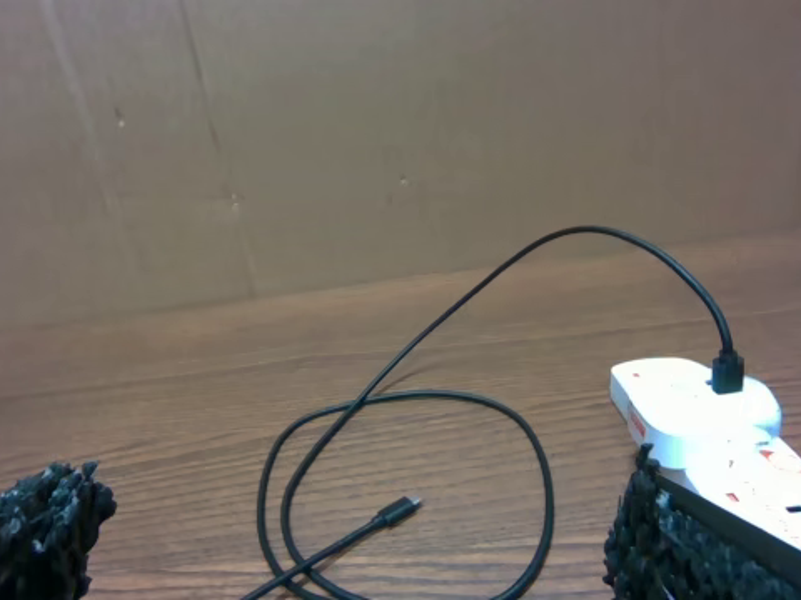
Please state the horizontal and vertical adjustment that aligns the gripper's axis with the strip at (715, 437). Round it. Shift 7 in right and 4 in down.
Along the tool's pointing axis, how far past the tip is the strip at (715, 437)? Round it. About 6 in.
